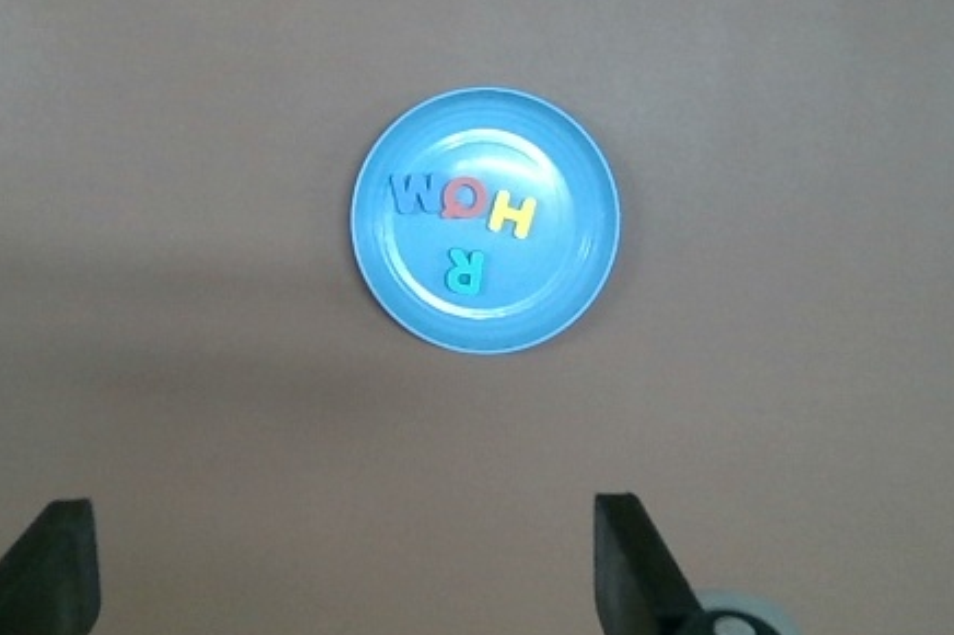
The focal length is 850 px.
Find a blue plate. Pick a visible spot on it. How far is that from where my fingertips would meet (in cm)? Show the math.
Where the fingertips would meet: pixel (347, 506), depth ≈ 16.4 cm
Blue plate: pixel (482, 211), depth ≈ 64.1 cm
Ahead = object depth - fingertip depth = 64.1 - 16.4 = 47.7 cm
Right of the fingertips ≈ 7.1 cm
Down from the fingertips ≈ -5.0 cm
Distance = √(ahead² + right² + down²) = √(47.7² + 7.1² + (-5.0)²) = 48.5 cm
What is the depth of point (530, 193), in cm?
63.9
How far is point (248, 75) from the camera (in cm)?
65.3
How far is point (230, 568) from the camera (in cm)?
67.0
